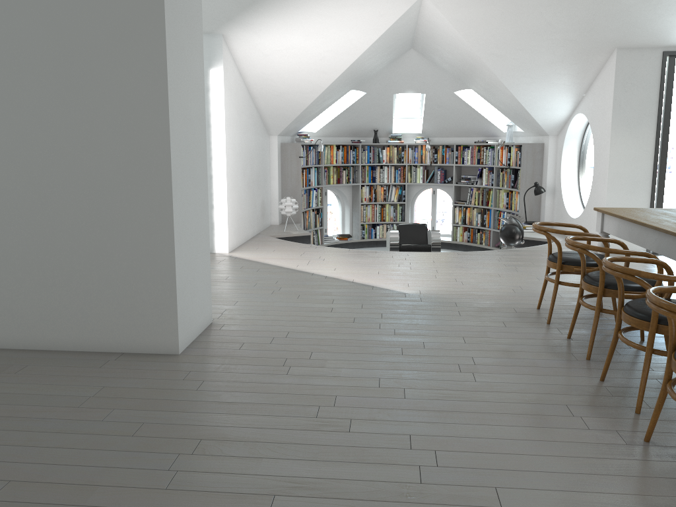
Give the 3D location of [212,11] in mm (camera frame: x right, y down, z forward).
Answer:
(-1387, -2475, 6455)

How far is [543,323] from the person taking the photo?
4.42 meters

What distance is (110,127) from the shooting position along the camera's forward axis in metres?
3.56

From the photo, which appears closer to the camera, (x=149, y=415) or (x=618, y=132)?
(x=149, y=415)

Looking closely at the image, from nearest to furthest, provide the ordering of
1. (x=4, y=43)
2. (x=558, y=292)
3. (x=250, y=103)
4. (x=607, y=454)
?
1. (x=607, y=454)
2. (x=4, y=43)
3. (x=558, y=292)
4. (x=250, y=103)

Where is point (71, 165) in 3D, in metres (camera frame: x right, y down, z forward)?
(-1.65, -0.44, 3.62)

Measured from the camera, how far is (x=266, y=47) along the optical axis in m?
7.09

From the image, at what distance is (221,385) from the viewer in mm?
3259

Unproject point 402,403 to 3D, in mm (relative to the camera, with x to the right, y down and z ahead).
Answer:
(334, 871, 3038)

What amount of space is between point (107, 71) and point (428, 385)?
104 inches

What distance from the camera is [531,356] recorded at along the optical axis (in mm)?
3725

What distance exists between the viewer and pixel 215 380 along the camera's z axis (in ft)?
10.9

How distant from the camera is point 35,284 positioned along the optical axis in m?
3.76

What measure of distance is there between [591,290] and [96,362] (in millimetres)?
3127

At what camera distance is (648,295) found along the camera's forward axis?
2.38 m

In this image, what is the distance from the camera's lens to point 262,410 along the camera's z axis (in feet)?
9.71

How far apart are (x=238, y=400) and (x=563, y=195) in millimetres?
7191

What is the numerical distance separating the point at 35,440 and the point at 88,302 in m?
1.23

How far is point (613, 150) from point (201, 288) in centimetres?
532

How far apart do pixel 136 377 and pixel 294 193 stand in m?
6.81

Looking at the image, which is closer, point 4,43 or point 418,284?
point 4,43

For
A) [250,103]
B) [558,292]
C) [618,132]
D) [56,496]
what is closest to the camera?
[56,496]

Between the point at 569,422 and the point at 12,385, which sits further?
the point at 12,385
